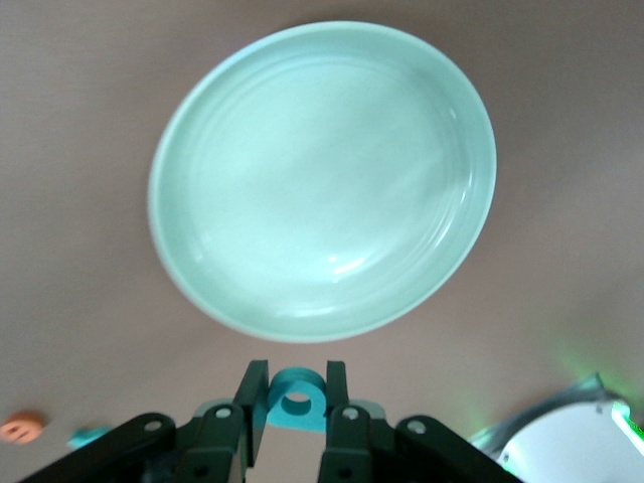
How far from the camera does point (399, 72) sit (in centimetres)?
20.4

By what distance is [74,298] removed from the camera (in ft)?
0.82

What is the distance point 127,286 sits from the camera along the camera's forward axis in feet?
0.83

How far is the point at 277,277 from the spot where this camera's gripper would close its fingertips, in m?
0.11

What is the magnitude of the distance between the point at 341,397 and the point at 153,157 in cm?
16.1

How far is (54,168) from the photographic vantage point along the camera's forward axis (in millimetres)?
203

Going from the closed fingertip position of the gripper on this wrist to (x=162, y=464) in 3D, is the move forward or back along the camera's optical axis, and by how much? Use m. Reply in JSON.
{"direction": "back", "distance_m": 0.060}

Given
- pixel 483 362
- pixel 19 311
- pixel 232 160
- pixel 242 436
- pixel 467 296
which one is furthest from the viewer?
pixel 483 362

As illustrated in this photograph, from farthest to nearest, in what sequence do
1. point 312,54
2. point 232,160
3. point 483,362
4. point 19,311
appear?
point 483,362
point 19,311
point 232,160
point 312,54

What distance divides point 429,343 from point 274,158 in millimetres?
223

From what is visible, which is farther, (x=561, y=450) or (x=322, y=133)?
(x=561, y=450)

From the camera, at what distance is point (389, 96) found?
0.21 metres

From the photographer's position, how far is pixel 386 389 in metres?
0.37

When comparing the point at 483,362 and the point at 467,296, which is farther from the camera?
the point at 483,362

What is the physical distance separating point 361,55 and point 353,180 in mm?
70

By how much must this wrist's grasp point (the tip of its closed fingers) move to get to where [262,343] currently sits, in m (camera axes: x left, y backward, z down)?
(0.038, -0.142, 0.019)

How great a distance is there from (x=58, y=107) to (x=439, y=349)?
330 mm

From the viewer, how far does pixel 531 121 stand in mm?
242

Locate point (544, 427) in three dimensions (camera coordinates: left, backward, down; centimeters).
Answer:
(-25.3, -44.3, 21.2)

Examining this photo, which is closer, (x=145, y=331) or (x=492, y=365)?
(x=145, y=331)

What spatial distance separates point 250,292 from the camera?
0.857 feet

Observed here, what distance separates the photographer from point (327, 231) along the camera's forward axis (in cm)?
25.4

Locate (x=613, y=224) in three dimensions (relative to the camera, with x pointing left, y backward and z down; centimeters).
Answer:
(-23.1, -30.9, -1.5)

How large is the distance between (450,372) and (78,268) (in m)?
0.33

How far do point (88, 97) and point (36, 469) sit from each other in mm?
334

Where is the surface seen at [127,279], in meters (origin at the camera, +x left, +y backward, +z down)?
(0.127, -0.249, 0.023)

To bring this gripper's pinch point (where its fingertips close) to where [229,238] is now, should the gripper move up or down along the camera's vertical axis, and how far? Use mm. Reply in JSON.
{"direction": "up", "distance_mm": 62}
